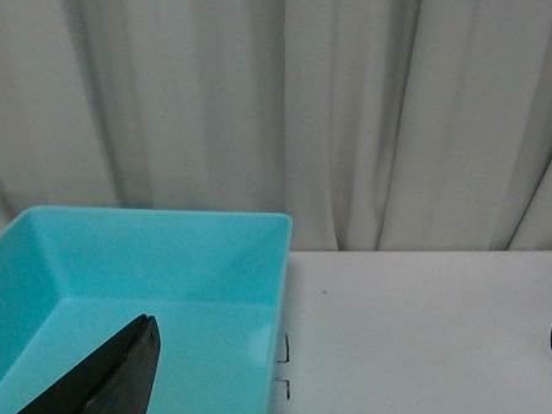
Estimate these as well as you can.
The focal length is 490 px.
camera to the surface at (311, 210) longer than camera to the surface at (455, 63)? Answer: Yes
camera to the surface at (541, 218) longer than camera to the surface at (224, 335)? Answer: Yes
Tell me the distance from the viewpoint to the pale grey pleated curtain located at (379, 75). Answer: 44.5 cm
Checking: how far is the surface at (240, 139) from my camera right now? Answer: 48.3 cm
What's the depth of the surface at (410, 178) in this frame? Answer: 49.8 cm
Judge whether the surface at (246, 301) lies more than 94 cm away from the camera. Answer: No
